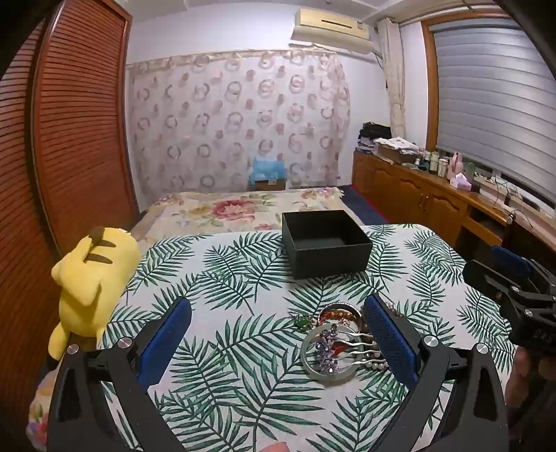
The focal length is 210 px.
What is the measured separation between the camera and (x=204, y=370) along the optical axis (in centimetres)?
19.3

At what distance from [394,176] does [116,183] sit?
2029 millimetres

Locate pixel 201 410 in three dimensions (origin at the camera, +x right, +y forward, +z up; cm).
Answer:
(-7.6, 15.1, -17.4)

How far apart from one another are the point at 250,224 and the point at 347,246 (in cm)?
83.1

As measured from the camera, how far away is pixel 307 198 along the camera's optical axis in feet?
4.631

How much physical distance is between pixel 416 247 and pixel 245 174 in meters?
1.958

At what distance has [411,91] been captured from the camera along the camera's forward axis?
147.7 cm

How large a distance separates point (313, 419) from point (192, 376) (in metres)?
0.135

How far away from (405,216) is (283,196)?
3.302ft

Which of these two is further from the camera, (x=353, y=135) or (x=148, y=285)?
(x=353, y=135)

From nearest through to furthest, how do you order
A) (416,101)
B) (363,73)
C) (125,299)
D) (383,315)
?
(383,315), (125,299), (416,101), (363,73)

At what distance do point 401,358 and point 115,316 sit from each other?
35.0cm

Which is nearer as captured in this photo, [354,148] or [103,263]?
[103,263]

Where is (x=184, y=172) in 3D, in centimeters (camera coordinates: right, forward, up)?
(-95.5, 197.7, 65.6)

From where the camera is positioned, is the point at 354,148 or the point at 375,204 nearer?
the point at 375,204

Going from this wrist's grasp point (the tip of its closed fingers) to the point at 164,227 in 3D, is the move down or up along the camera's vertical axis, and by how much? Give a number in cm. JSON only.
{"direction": "up", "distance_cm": 7.9}

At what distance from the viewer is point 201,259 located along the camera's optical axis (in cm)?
37.0

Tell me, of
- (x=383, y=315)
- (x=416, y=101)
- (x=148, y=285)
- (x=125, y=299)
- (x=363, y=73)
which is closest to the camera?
(x=383, y=315)

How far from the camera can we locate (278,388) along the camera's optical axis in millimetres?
180

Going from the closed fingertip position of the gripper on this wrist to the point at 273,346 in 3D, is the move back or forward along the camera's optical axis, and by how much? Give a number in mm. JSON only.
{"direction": "forward", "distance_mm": 97}

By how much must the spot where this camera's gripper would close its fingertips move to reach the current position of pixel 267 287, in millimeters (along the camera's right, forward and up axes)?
(-15, 182, -41)

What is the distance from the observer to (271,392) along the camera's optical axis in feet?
0.578

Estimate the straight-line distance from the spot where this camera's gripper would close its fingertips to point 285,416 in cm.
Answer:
14.0

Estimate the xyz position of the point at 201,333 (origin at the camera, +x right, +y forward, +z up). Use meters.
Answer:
(-0.096, 0.238, -0.122)

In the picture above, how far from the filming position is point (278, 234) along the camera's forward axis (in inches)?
17.25

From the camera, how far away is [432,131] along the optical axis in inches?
55.84

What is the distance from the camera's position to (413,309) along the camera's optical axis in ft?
0.843
